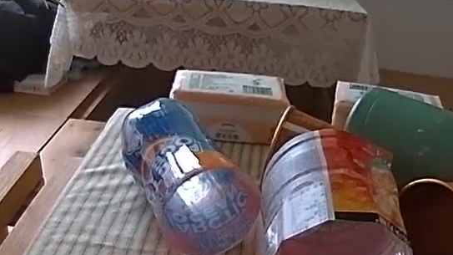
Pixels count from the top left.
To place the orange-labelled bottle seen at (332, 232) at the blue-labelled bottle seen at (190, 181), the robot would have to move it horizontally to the left in the image.
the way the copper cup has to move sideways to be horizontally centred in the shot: left.
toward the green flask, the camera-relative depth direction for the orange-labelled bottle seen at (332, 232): farther
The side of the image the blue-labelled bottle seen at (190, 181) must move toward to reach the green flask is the right.
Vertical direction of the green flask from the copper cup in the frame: up
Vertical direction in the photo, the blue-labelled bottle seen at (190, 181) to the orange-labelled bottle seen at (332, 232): down.
